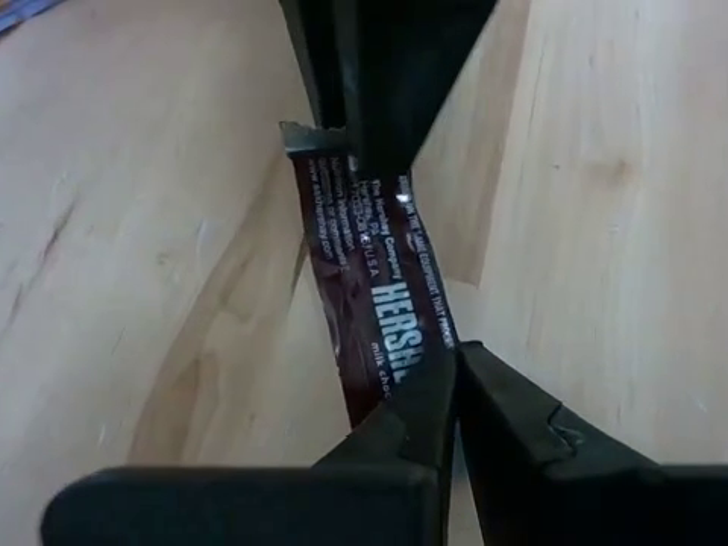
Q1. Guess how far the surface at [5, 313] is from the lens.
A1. about 4.2 in

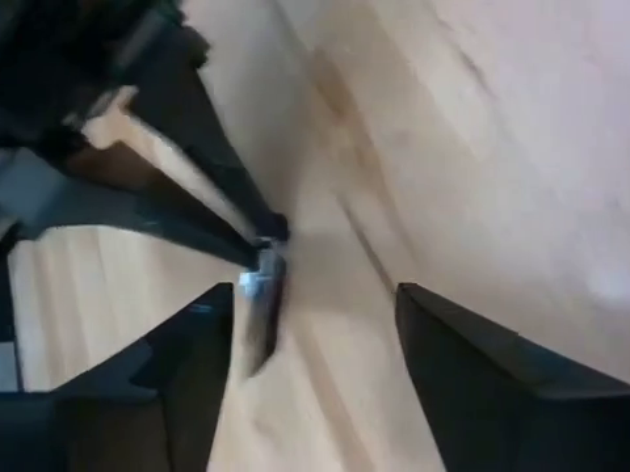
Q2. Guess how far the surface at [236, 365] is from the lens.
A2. about 7.2 in

